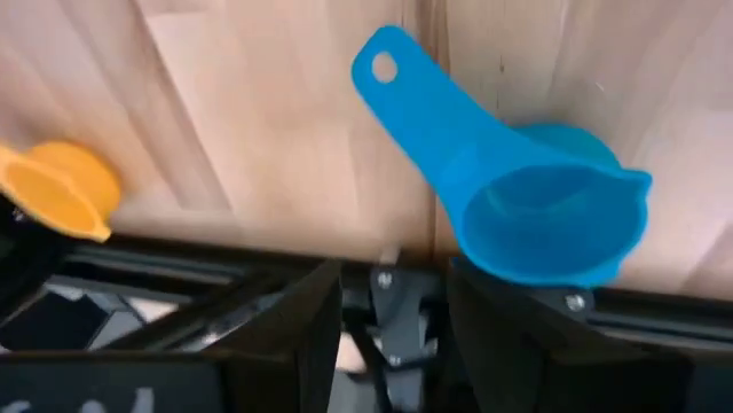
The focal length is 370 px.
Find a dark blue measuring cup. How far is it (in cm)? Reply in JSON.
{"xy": [543, 200], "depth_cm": 18.3}
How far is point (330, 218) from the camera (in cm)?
24.4
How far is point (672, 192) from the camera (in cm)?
17.6
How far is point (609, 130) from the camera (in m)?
0.162
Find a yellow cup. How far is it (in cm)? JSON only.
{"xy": [60, 182], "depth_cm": 23.9}
